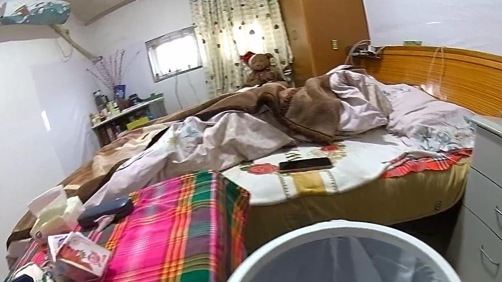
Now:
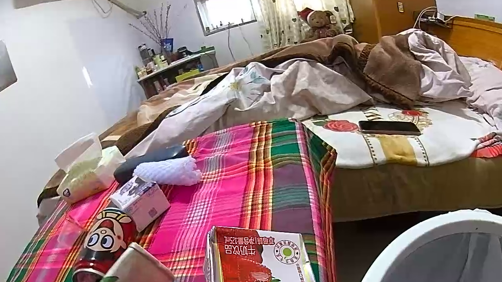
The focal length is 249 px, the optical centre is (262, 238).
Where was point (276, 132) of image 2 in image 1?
[198, 183]
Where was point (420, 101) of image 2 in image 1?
[340, 135]
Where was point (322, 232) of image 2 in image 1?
[220, 251]
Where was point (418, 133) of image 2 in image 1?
[330, 166]
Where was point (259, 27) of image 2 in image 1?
[204, 73]
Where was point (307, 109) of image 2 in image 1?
[235, 156]
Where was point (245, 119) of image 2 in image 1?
[181, 170]
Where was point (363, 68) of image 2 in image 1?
[285, 114]
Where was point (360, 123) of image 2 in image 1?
[281, 164]
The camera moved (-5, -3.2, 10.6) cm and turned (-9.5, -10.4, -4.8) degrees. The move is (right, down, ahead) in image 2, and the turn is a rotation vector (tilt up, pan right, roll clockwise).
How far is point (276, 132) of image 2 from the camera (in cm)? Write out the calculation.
In image 1: (198, 183)
Lens distortion: too large to triangulate
Estimated depth ≈ 34.2 cm
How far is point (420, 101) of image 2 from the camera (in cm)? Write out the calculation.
In image 1: (340, 135)
Lens distortion: too large to triangulate
Estimated depth ≈ 59.5 cm
